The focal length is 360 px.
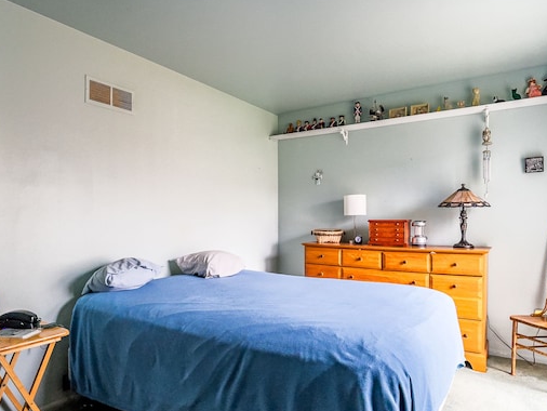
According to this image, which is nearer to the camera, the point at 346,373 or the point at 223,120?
the point at 346,373

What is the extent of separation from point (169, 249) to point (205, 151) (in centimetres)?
112

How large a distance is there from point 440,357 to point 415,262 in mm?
1729

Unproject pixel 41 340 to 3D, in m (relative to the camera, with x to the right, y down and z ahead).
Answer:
(-1.24, 0.72, 1.86)

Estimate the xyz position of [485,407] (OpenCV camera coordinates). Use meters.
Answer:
(1.49, 1.42, 2.49)

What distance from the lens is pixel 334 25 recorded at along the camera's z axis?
8.71ft

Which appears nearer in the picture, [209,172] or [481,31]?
[481,31]

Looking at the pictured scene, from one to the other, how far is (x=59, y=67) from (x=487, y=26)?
3101mm

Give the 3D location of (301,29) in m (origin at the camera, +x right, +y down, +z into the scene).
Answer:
(0.20, -1.29, 2.71)

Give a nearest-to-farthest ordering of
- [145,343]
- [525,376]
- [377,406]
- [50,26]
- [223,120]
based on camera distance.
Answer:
[377,406]
[145,343]
[50,26]
[525,376]
[223,120]

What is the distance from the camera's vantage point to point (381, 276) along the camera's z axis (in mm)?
3600

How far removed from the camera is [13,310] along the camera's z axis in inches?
84.7

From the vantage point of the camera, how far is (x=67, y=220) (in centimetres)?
257

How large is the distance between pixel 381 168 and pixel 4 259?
362 cm

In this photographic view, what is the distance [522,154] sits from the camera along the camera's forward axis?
3476 millimetres

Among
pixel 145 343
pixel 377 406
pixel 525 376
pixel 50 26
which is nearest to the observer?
pixel 377 406

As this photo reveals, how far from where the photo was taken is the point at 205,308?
2048 mm

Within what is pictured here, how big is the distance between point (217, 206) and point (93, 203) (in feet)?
4.69

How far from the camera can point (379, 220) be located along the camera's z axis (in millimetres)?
3886

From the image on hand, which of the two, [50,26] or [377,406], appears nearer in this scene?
[377,406]

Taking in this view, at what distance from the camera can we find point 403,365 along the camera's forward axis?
1398 millimetres

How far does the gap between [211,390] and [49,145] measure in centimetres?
201

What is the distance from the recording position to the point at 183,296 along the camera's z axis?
2328 mm
